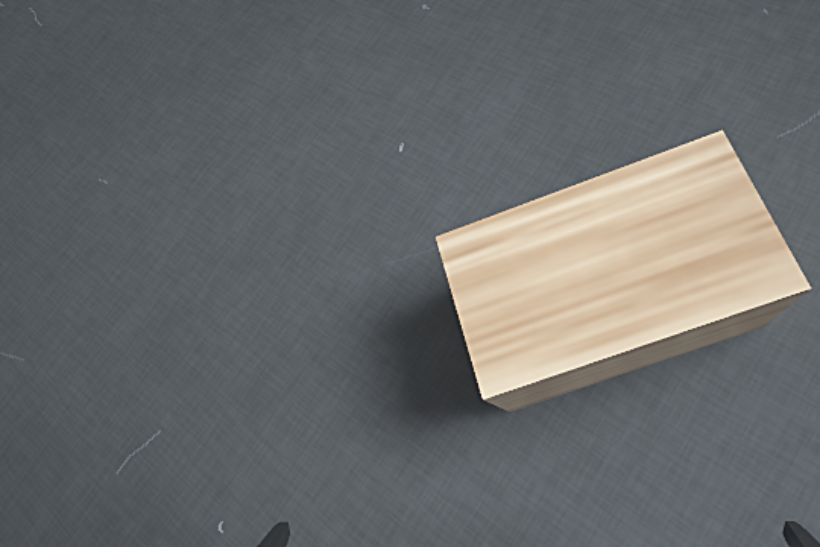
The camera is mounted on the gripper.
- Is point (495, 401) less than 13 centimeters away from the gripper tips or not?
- Yes
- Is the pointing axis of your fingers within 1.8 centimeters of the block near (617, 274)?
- No
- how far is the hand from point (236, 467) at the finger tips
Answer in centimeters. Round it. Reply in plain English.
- From the end effector fingertips to point (236, 467) it is 15 centimeters.
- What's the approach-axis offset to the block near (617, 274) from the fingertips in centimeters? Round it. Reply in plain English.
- In the gripper's forward direction, the gap from the tips to the block near (617, 274) measures 6 centimeters.
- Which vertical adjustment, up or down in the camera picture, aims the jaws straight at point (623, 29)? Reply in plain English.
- In the camera picture, the vertical way to aim at point (623, 29) is up.
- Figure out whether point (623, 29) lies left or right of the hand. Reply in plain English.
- The lateral correction needed for point (623, 29) is to the right.
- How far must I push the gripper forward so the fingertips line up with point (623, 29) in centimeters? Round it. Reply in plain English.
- The forward offset of point (623, 29) from the gripper's fingertips along the tool axis is 18 centimeters.
